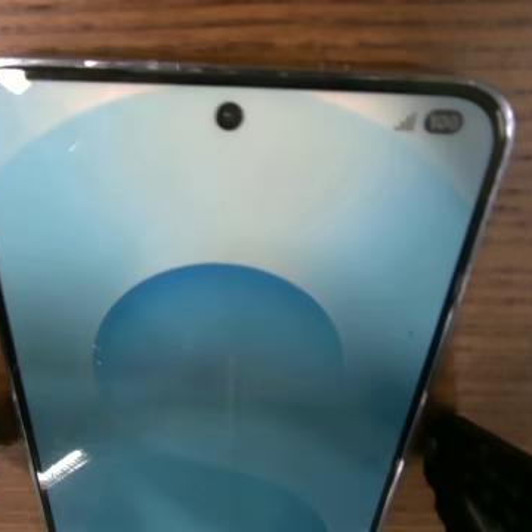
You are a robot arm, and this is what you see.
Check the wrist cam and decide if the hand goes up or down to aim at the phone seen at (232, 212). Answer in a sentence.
Shift up.

